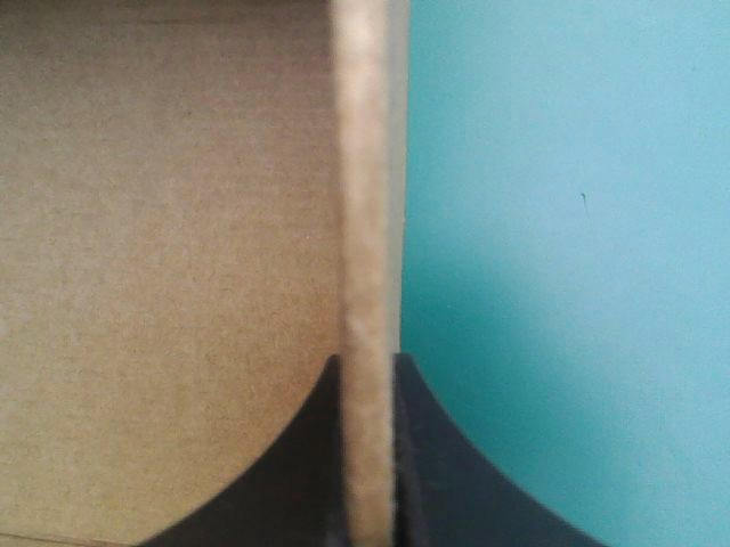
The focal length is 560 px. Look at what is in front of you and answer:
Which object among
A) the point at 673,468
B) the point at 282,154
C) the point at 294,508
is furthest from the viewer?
the point at 673,468

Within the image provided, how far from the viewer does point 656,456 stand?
0.270 m

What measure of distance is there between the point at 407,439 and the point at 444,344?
23.4 cm

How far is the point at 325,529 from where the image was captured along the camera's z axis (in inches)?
2.42

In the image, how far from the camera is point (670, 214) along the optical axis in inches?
11.48

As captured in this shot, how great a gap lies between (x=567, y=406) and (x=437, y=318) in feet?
0.262

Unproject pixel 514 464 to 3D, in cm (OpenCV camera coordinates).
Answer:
(7.7, 11.1, 28.8)

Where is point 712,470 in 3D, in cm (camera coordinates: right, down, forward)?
(16.1, 10.3, 26.2)

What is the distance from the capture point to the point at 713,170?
29.0cm

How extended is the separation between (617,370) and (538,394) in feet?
0.131

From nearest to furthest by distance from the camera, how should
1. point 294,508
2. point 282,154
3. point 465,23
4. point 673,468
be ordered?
point 294,508 < point 282,154 < point 673,468 < point 465,23

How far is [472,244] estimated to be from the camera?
0.321m

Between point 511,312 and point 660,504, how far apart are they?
111 millimetres

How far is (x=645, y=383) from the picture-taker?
0.914 feet

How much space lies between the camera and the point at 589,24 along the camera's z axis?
0.327 meters

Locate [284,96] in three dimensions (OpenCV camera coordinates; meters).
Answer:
(-0.020, -0.038, 0.140)

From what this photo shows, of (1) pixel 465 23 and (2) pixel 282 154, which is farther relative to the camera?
(1) pixel 465 23

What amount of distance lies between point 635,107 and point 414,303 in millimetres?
161

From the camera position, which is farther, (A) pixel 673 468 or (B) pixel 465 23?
(B) pixel 465 23

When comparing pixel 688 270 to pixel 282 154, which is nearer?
pixel 282 154

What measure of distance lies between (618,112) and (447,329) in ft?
0.499

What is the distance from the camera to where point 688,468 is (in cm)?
26.5

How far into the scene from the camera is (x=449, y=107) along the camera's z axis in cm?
34.5
